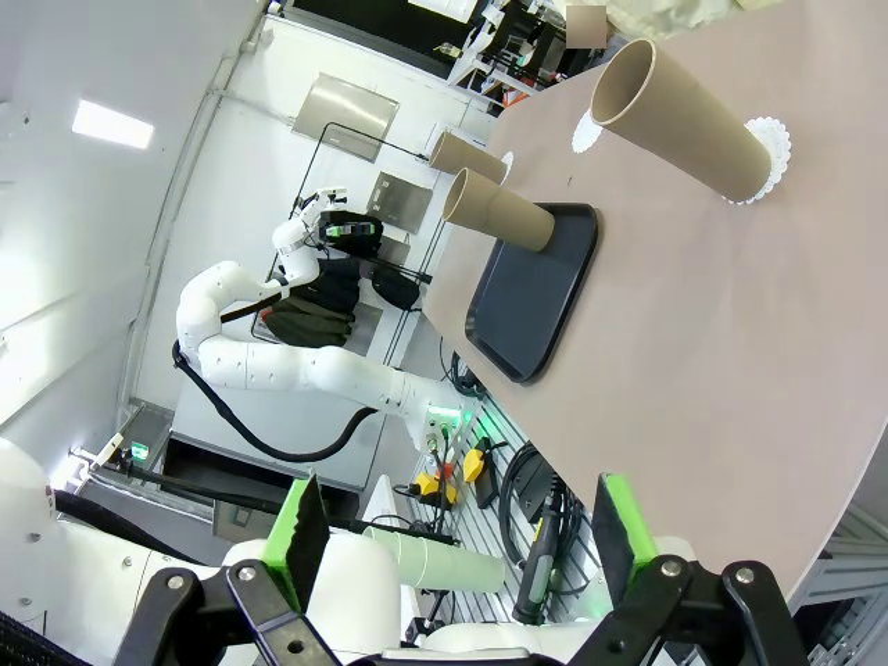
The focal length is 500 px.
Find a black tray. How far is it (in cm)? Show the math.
Position in the image: (536, 292)
Edges: (496, 365), (564, 204)
Size in pixels = √((564 − 496)² + (365 − 204)²) = 175 px
Physical size ≈ 26.8 cm
Depth = focal length × physical size ÷ size in pixels = 500 × 26.8 ÷ 175 = 76.6 cm
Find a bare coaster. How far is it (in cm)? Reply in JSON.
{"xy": [586, 136], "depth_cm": 73.5}
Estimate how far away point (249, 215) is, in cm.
418.8
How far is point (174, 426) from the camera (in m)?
4.412
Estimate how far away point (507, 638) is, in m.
0.484
